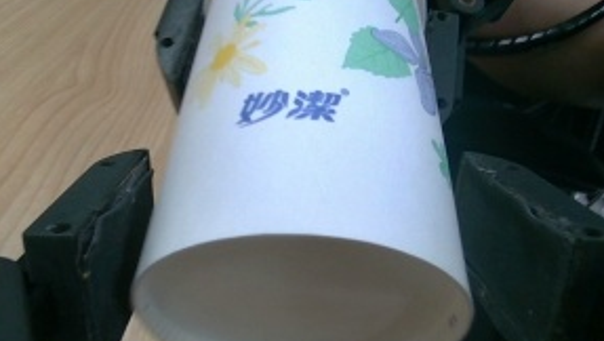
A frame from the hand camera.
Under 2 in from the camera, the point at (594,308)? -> no
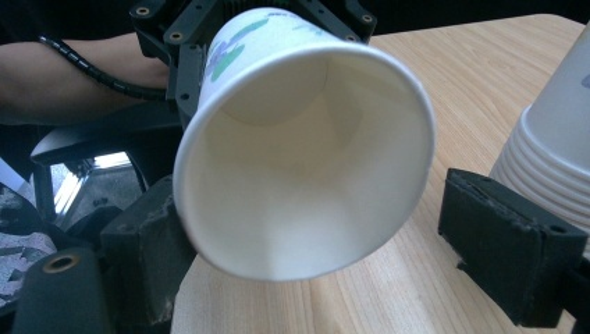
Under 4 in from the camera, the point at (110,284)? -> yes
